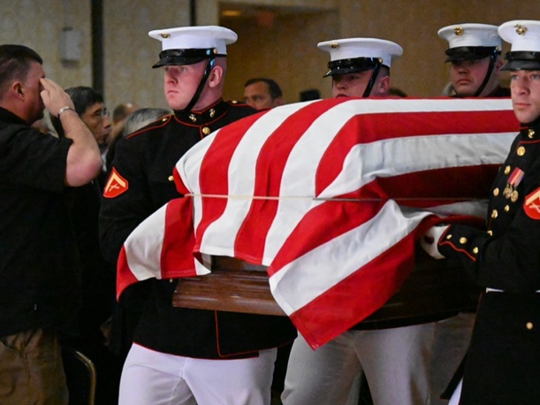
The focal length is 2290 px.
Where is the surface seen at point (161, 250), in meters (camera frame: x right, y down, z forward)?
(-0.29, 0.13, 6.09)

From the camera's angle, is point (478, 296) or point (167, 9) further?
point (167, 9)

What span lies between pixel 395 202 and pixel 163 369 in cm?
115

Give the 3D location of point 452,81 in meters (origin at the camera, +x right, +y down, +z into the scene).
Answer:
(0.64, -0.42, 8.05)

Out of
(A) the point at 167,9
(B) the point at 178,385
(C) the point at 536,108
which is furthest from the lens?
(A) the point at 167,9

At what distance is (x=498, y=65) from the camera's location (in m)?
7.92

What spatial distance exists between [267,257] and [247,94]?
885 centimetres

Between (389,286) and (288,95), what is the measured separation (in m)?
20.8

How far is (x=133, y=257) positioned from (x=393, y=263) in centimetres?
108

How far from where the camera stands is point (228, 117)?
6.64m

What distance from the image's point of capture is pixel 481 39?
25.5 feet

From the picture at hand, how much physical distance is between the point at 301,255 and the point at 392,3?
21058 mm

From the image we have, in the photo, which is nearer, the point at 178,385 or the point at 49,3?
the point at 178,385

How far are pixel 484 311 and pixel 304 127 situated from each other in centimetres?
64

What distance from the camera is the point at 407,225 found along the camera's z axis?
17.7ft

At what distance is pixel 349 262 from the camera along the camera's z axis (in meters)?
5.37

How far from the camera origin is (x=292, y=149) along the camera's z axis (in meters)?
5.64

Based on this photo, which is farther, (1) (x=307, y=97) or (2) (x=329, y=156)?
(1) (x=307, y=97)

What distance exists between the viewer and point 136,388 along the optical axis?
6.39 meters

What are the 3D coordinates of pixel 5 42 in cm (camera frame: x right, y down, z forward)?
(-231, -140, 2002)

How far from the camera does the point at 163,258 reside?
6.11m

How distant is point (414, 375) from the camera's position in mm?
6701

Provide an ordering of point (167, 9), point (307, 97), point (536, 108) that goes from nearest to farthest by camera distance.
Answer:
point (536, 108), point (307, 97), point (167, 9)
